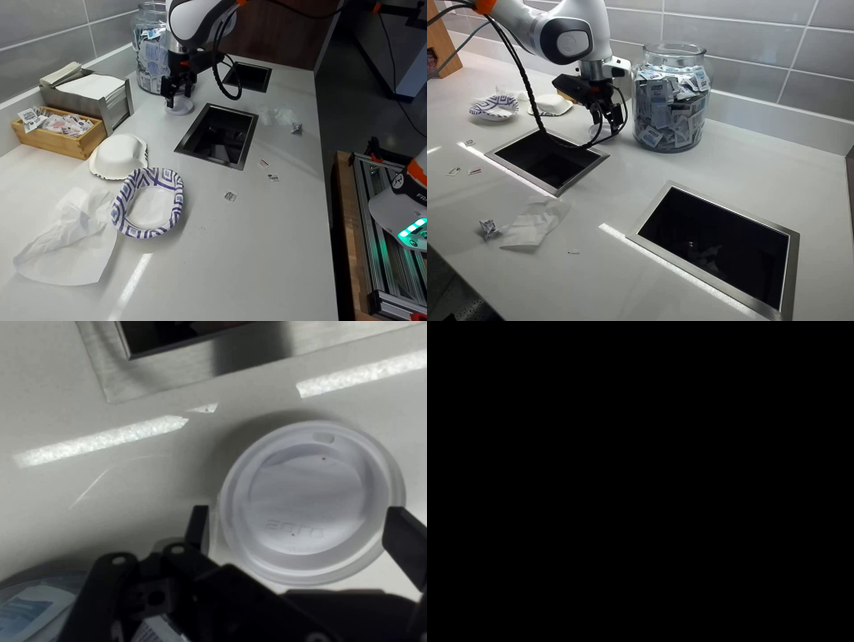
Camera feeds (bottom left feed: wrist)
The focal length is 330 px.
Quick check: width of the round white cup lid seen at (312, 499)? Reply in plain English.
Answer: The round white cup lid seen at (312, 499): about 80 millimeters.
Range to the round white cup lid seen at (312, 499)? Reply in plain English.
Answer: It's about 164 millimeters away.
